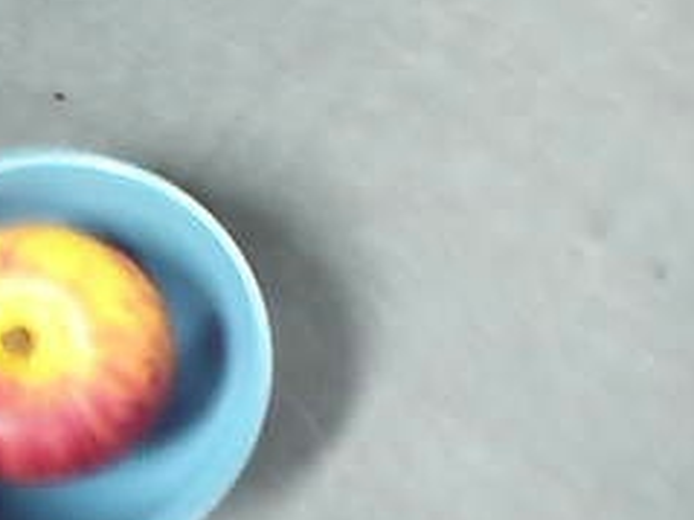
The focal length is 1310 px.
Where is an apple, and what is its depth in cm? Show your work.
Location: (30, 332)
Edges: (33, 222), (33, 480)
Size in pixels = 480 - 222 = 258 px
Actual size ≈ 7.0 cm
Depth = focal length × actual size / size in pixels = 1310 × 7.0 / 258 = 35.5 cm
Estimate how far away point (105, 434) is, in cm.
35.5
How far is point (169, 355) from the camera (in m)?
0.367
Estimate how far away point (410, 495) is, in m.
0.411
